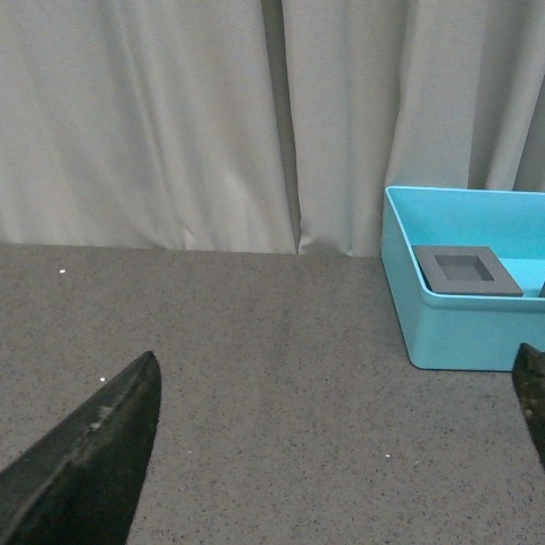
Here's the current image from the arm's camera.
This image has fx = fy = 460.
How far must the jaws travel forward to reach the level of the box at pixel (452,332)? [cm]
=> roughly 26.5 centimetres
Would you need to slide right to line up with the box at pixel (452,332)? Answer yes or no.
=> yes
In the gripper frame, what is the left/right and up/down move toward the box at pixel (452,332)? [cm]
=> 14.4 centimetres to the right and 18.9 centimetres down
